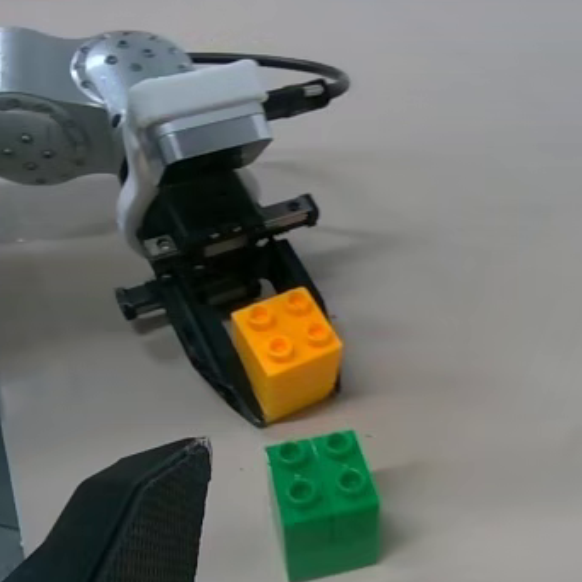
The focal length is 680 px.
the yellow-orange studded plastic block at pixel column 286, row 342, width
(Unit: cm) 3.8 cm
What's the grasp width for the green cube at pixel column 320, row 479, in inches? 1.3 in
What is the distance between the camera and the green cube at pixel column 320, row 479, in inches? 8.6 in
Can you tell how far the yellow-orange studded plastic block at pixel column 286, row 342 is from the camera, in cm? 25.3 cm
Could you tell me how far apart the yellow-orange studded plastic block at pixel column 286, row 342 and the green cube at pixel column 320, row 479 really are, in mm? 60 mm
